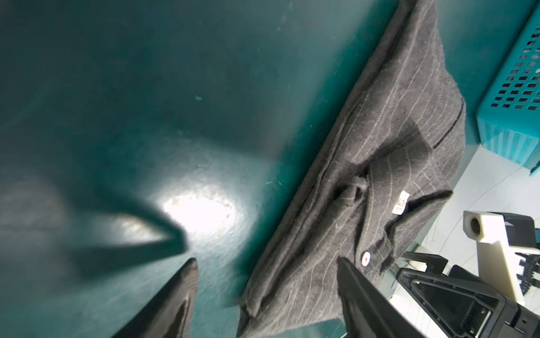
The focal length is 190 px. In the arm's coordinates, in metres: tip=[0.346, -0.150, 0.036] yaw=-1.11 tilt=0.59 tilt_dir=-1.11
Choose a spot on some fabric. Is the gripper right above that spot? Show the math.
Fabric: pixel (392, 148)
Spot straight below the gripper: (238, 234)
Gap right in the picture ≈ 0.112 m
Gap up in the picture ≈ 0.036 m
Picture right, in the arm's axes = (cos(yaw), sin(yaw)) = (cos(-1.11), sin(-1.11)) = (0.445, -0.896)
Picture up, in the arm's axes = (-sin(yaw), cos(yaw)) = (0.896, 0.445)
Move = gap right * picture right + gap up * picture up = 0.112 * (0.445, -0.896) + 0.036 * (0.896, 0.445) = (0.082, -0.084) m
Target = tip + move = (0.346, -0.150) + (0.082, -0.084) = (0.428, -0.234) m
Distance to move = sqrt(0.082^2 + (-0.084)^2) = 0.117 m
Lined up (within 0.02 m)? 0.117 >= 0.02, so no
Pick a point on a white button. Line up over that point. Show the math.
White button: pixel (366, 256)
Spot straight below the gripper: (238, 234)
Gap right in the picture ≈ 0.103 m
Gap up in the picture ≈ -0.054 m
Picture right, in the arm's axes = (cos(yaw), sin(yaw)) = (cos(-1.11), sin(-1.11)) = (0.445, -0.896)
Picture up, in the arm's axes = (-sin(yaw), cos(yaw)) = (0.896, 0.445)
Move = gap right * picture right + gap up * picture up = 0.103 * (0.445, -0.896) + (-0.054) * (0.896, 0.445) = (-0.003, -0.116) m
Target = tip + move = (0.346, -0.150) + (-0.003, -0.116) = (0.343, -0.266) m
Distance to move = sqrt((-0.003)^2 + (-0.116)^2) = 0.116 m
Lined up before the move (within 0.02 m)? 0.116 >= 0.02, so no
